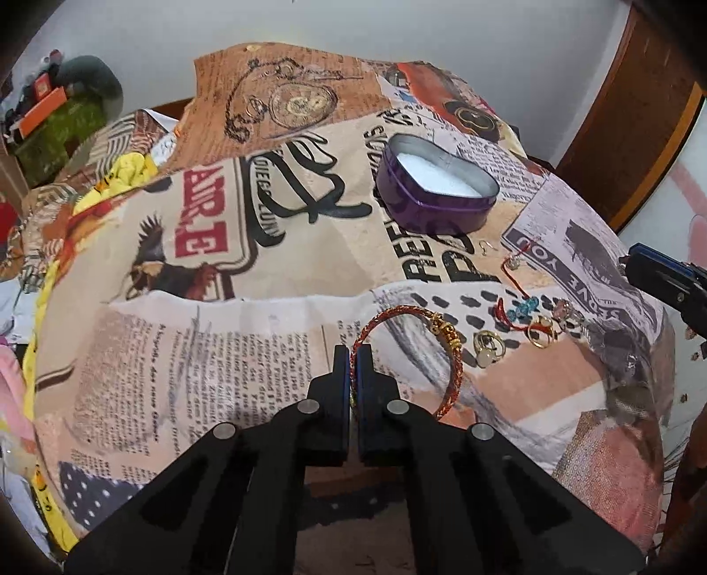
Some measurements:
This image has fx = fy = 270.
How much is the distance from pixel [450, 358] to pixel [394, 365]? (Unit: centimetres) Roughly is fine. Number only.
3
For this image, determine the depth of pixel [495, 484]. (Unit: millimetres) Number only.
45
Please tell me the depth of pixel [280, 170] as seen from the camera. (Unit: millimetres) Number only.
219
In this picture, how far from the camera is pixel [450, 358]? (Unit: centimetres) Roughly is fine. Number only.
12
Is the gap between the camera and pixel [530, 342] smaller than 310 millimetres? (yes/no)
Yes
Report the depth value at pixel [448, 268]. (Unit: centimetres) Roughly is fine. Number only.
16
